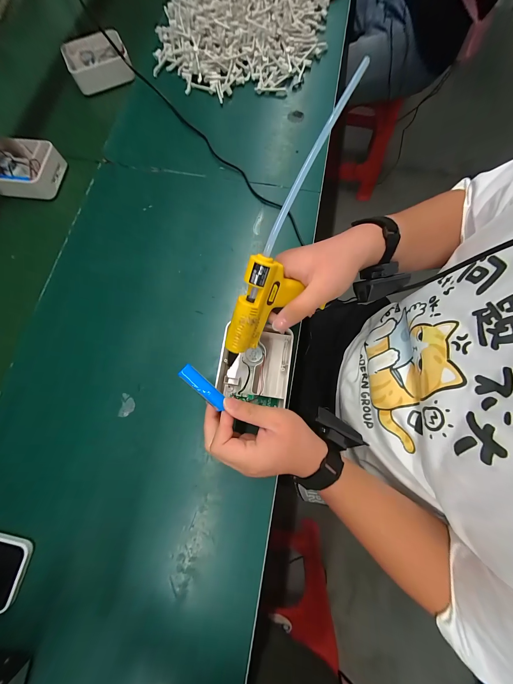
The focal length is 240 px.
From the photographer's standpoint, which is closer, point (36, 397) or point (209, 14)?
point (36, 397)

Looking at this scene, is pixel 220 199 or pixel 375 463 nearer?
pixel 375 463

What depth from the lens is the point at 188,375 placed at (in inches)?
10.57

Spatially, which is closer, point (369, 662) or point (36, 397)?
point (36, 397)

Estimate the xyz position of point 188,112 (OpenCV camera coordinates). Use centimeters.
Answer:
(-14.3, -47.9, 49.2)

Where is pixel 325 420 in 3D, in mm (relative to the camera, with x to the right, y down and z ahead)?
(94, 107, 324)

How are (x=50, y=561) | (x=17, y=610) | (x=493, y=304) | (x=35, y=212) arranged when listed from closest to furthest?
1. (x=493, y=304)
2. (x=17, y=610)
3. (x=50, y=561)
4. (x=35, y=212)

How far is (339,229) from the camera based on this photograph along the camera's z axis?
4.748ft

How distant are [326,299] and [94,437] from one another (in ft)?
1.574

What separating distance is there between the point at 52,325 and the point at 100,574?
434 mm

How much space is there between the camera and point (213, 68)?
1.671 feet

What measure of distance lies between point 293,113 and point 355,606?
5.689 ft

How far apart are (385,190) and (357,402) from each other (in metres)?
1.445

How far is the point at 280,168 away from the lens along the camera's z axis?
462mm

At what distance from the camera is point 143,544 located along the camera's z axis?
45.0 centimetres

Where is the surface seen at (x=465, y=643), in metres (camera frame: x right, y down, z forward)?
(0.221, 0.319, 0.249)

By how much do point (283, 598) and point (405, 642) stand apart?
0.583 metres

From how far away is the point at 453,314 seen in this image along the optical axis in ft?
0.866

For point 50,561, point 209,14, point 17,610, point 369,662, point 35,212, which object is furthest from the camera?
point 369,662

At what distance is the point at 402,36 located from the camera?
2.338 ft

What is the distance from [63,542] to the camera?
388 mm

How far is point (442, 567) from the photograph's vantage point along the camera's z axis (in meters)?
0.269

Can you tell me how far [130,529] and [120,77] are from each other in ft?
3.087
